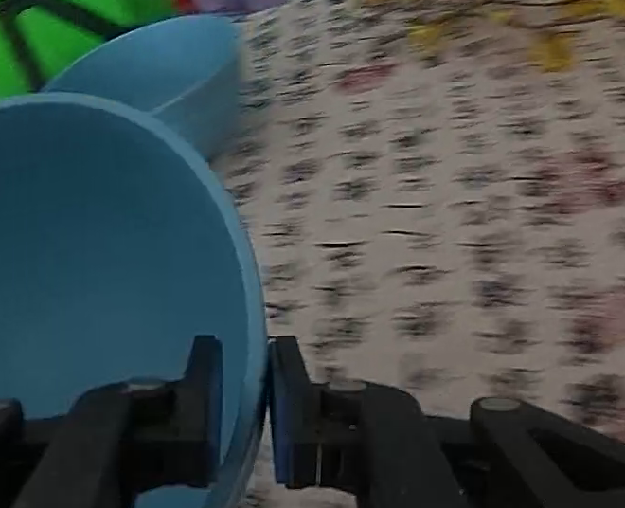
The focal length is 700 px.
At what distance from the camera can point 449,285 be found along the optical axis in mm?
327

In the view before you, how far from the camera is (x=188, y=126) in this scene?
0.406 meters

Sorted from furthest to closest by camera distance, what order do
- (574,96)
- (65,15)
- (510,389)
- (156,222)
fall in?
(65,15) → (574,96) → (510,389) → (156,222)

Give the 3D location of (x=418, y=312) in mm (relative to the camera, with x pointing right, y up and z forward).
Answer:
(49, -27, 321)

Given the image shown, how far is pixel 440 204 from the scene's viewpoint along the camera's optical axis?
0.370 m

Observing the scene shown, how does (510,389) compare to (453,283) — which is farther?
(453,283)

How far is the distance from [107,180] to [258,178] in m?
0.254

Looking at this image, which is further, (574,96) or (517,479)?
(574,96)

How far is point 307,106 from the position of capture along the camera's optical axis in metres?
0.481

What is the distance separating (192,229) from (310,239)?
0.676ft

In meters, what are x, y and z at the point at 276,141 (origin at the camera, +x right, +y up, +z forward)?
(-0.023, 0.073, 0.458)

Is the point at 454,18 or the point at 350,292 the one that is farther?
the point at 454,18

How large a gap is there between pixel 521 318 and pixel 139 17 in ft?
1.236

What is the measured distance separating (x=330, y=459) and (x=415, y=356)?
212 millimetres

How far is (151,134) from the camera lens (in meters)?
0.158

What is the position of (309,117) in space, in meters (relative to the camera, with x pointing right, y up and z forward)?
(-0.002, 0.091, 0.470)

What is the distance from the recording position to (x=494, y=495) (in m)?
0.082

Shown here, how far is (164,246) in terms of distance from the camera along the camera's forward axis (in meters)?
0.183

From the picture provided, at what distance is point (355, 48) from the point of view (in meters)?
0.526

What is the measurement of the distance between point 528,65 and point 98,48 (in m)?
0.306

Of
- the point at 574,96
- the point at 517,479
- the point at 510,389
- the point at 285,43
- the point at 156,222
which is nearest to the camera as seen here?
the point at 517,479

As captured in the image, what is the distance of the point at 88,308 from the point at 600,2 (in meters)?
0.443

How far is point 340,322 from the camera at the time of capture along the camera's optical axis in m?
0.330
